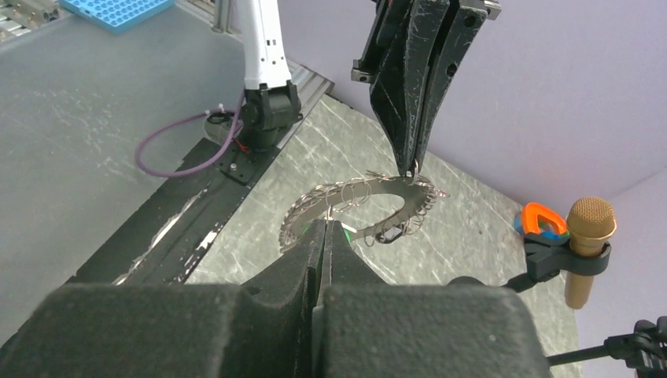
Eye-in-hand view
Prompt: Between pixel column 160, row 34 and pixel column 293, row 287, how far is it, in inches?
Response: 33.3 inches

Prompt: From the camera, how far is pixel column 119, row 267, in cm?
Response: 45.6 centimeters

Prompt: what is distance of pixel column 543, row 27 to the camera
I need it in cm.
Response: 62.4 centimeters

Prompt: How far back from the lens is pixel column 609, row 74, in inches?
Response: 25.1 inches

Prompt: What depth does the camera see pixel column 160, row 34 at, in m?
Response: 0.741 meters

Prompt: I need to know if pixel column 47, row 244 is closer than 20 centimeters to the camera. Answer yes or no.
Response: no

